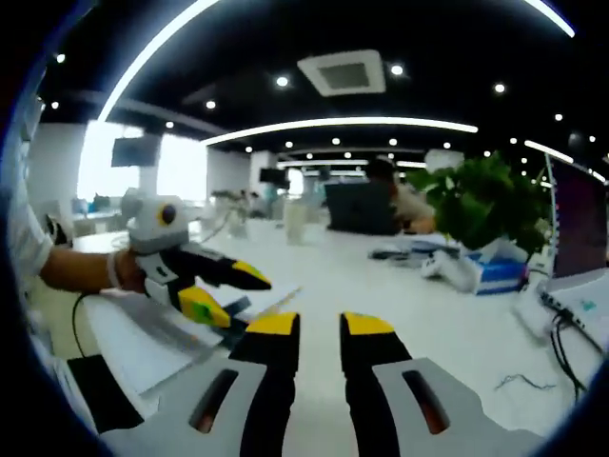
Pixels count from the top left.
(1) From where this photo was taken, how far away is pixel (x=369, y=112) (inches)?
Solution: 152.9 inches, roughly.
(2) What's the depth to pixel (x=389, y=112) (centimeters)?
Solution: Looks like 373.0 centimeters.
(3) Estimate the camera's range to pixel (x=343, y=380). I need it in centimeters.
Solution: Depth: 13.1 centimeters.
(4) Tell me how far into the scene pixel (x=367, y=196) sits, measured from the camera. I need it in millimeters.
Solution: I'd estimate 840 millimeters.
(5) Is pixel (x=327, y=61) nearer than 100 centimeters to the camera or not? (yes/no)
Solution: no
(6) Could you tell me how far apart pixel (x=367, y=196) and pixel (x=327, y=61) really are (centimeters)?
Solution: My estimate is 220.8 centimeters.
